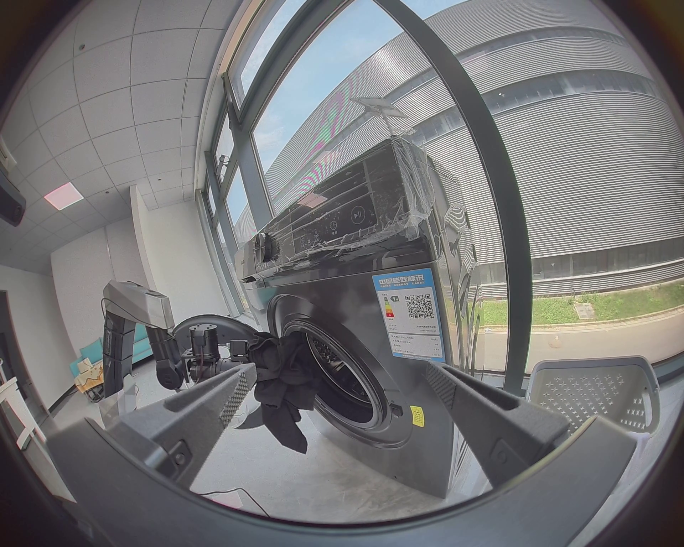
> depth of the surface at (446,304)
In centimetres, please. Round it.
17 centimetres
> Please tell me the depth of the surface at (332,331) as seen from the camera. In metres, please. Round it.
0.31 metres
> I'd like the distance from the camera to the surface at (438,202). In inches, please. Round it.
7 inches
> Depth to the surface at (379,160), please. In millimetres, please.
156 millimetres
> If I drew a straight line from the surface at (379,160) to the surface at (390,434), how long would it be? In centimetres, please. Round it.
48 centimetres
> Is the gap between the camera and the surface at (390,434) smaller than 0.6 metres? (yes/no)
yes
